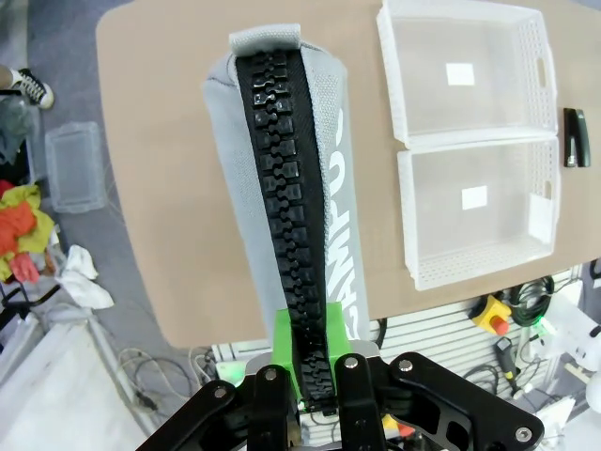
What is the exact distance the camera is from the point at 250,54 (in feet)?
0.397

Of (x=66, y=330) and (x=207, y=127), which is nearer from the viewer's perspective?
(x=207, y=127)

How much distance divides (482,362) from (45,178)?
6.066ft

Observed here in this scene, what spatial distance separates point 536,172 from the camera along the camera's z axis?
1.649 ft

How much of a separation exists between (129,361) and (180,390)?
1.079ft

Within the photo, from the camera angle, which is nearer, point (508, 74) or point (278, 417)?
point (278, 417)

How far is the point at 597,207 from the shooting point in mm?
563

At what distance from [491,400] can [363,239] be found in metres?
0.464

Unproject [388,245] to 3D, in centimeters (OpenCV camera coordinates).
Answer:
(14.0, 2.4, 54.7)

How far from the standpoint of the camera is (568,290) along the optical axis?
30.20 inches

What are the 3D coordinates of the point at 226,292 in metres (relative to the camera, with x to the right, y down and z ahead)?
(-0.126, 0.102, 0.550)

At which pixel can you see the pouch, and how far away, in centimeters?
(283, 169), 11.5 centimeters

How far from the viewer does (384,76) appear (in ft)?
1.517

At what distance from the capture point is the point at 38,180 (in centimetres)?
123.0

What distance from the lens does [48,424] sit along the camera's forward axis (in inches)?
37.45

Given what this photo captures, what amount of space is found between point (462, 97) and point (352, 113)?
0.613 feet

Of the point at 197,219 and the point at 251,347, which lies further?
the point at 251,347

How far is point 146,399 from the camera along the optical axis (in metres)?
1.683
